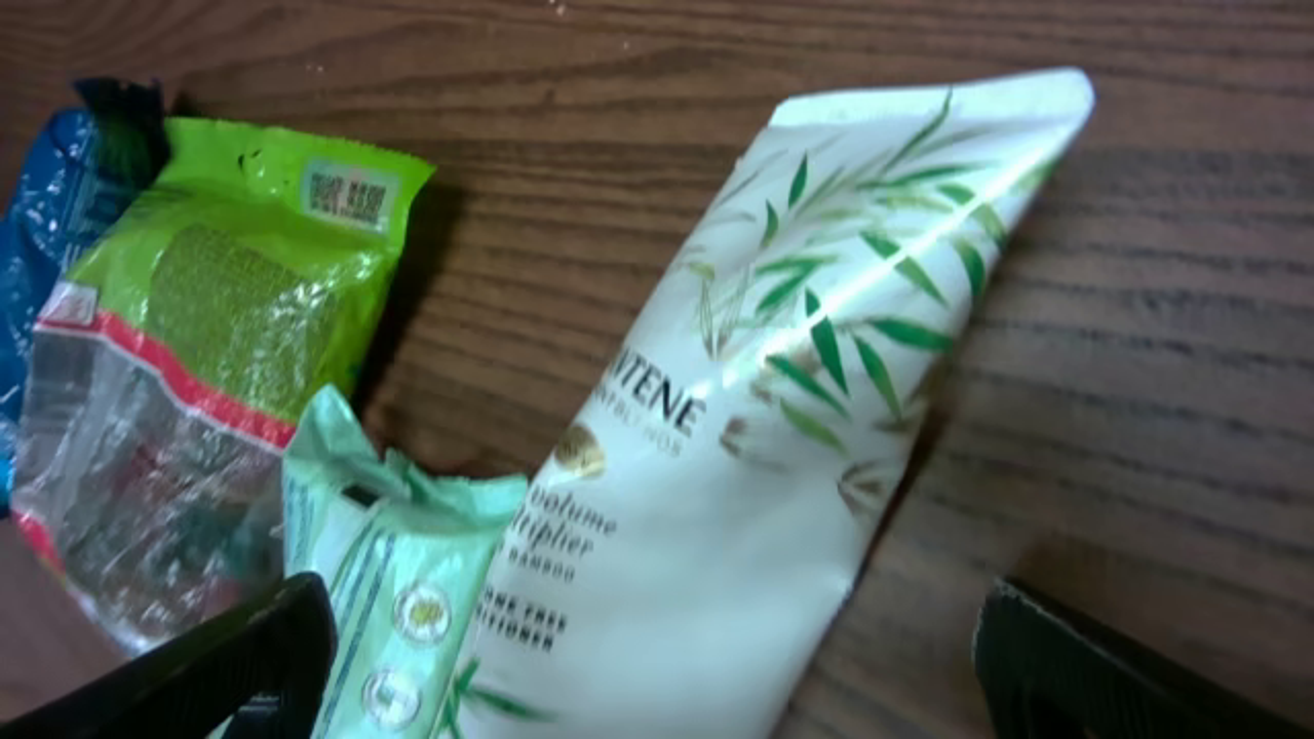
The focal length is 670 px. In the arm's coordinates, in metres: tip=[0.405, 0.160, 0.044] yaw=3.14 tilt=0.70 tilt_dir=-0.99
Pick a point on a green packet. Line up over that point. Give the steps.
Green packet: at (395, 530)
Where the gripper would land: (701, 586)
Offset right in the image ~ -0.067 m
Offset up in the image ~ 0.006 m
Image right, in the arm's axes = (cos(yaw), sin(yaw)) = (cos(3.14), sin(3.14)) = (-1.000, 0.002)
Image up, in the arm's axes = (-sin(yaw), cos(yaw)) = (-0.002, -1.000)
Move = offset right * image right + offset up * image up = -0.067 * (-1.000, 0.002) + 0.006 * (-0.002, -1.000) = (0.067, -0.006) m
New position = tip + move = (0.405, 0.160) + (0.067, -0.006) = (0.472, 0.154) m
Distance to move = sqrt(0.067**2 + (-0.006)**2) = 0.067 m
Lined up to begin with (within 0.02 m)? 0.067 >= 0.02, so no
